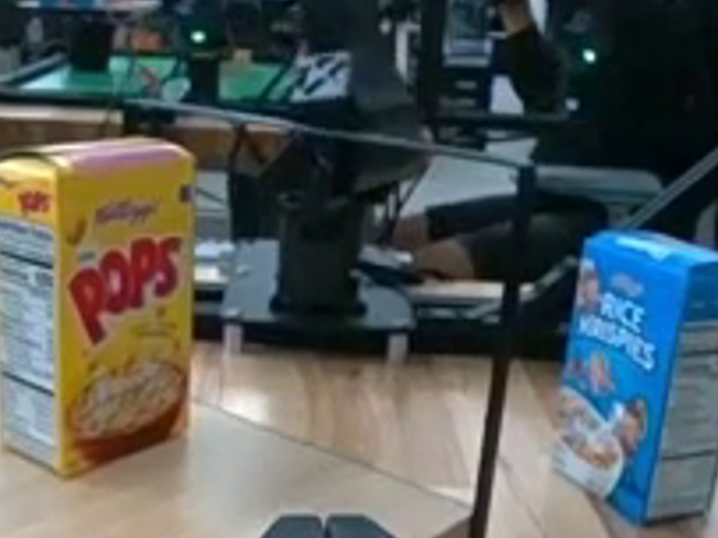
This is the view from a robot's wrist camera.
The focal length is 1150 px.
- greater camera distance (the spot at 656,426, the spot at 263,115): spot at 263,115
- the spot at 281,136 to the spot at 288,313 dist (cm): 12.3
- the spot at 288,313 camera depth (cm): 76.2
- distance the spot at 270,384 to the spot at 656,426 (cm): 24.5
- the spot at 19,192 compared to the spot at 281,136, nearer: spot at 19,192
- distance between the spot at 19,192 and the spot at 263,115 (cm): 27.9
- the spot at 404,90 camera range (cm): 74.4
